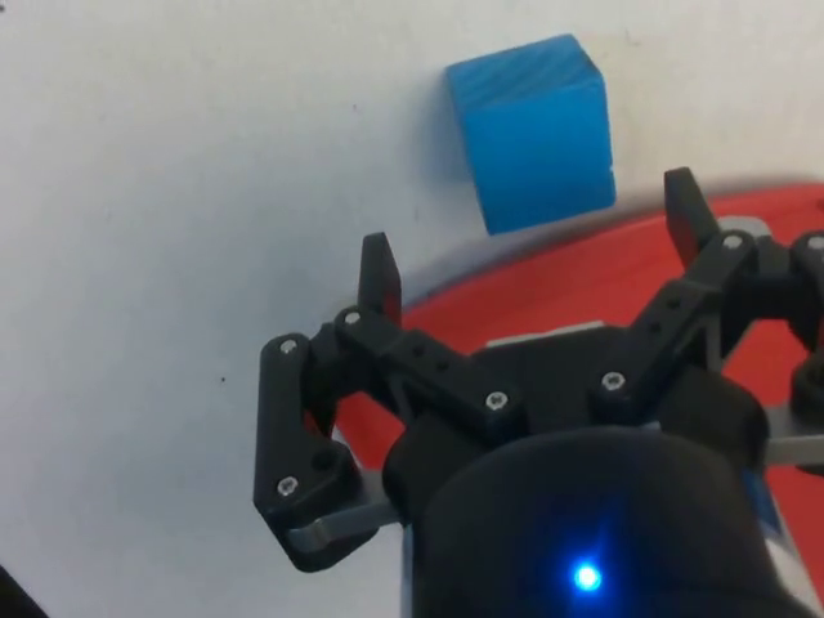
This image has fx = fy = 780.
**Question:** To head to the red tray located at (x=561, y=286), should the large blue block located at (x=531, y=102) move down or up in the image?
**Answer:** down

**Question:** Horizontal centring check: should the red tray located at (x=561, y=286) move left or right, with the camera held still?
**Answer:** left

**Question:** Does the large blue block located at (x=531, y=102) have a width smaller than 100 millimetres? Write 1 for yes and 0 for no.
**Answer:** 1

